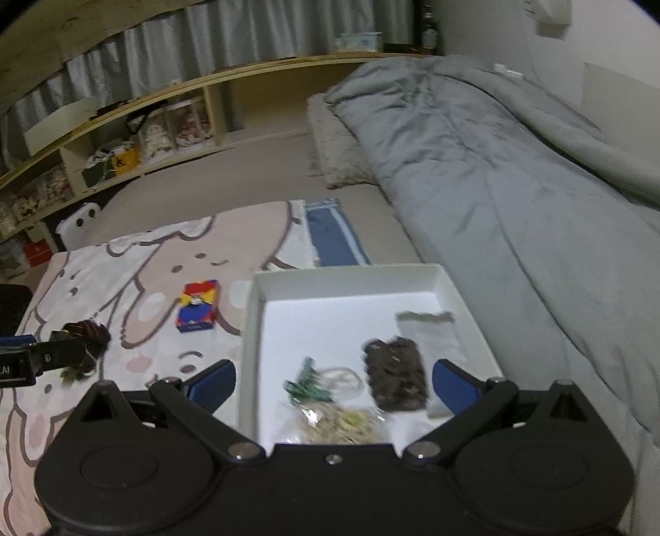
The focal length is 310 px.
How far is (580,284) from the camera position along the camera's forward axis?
0.252m

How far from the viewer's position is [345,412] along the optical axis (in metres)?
0.278

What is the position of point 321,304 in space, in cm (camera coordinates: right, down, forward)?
(-2.2, 2.6, 43.1)

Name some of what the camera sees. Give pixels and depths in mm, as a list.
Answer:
- white tray (264, 289): 418 mm

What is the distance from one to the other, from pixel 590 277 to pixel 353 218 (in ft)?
1.565

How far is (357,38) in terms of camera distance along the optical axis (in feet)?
2.961

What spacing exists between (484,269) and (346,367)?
218 mm

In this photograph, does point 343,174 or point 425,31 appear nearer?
point 343,174

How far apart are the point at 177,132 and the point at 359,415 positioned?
4.068 feet

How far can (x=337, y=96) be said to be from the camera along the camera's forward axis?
2.281ft

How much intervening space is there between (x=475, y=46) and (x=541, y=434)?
4.409 ft

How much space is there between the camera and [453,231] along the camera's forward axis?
0.435 meters

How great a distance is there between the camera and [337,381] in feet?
1.105

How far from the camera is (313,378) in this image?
33.0cm

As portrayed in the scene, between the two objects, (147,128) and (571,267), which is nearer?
(571,267)

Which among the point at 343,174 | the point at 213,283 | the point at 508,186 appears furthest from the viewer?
the point at 343,174

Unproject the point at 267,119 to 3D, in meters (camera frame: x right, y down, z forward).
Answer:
(-0.309, -0.738, 1.191)

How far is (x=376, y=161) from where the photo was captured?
2.061 feet
